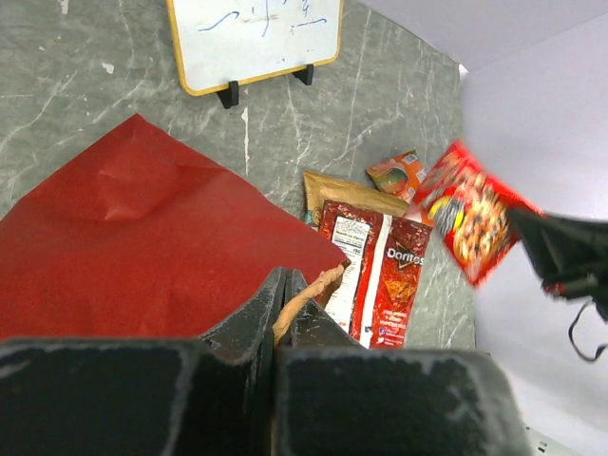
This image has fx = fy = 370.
Let me know the depth of the point at column 345, row 167. Round it. Tell me briefly.
=> Roughly 64 cm from the viewpoint.
What is the distance between the camera and the point at column 545, row 339? Round it. Answer in a sentence.
=> It's roughly 79 cm from the lens.
Find which of the point at column 250, row 104 and the point at column 477, row 181 lies farther from the camera. Answer in a sentence.
=> The point at column 250, row 104 lies farther out.
Is the gap between the camera and the point at column 570, row 58 smaller than 130 cm? Write 1 for yes and 0 for no.
=> 1
How far away from the viewer does the point at column 19, row 186 sit? Round it. Answer in a sentence.
=> I'd say 36 cm.
